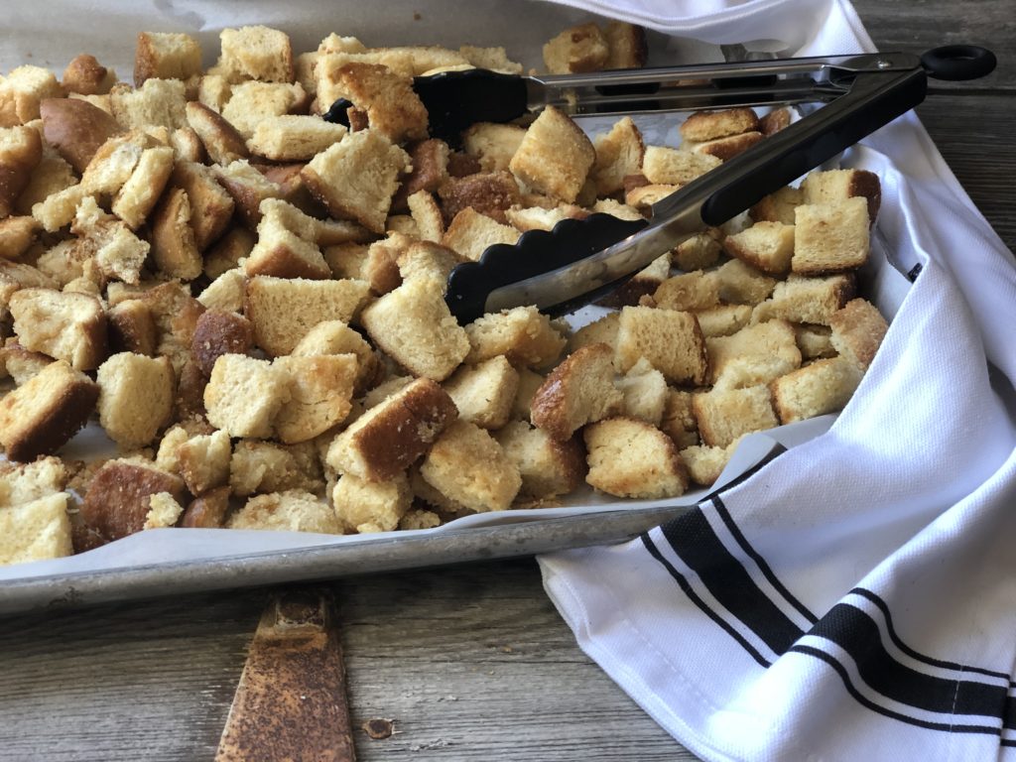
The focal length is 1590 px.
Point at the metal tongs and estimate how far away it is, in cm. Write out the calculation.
Position in the image: (697, 202)
Opposite edges: (453, 273), (986, 50)
Apparent size = sqrt((986 - 453)^2 + (273 - 50)^2) = 578 px
Real size ≈ 21.3 cm
Distance from the camera = focal length * real size / apparent size = 1590 * 21.3 / 578 = 58.6 cm
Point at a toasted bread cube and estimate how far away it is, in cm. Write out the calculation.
Position in the image: (392, 432)
Opposite edges: (336, 470), (447, 395)
Apparent size = sqrt((447 - 336)^2 + (470 - 395)^2) = 134 px
Real size ≈ 4.3 cm
Distance from the camera = focal length * real size / apparent size = 1590 * 4.3 / 134 = 51.0 cm
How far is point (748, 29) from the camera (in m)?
0.660
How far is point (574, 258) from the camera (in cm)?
55.2
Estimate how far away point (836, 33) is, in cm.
64.6
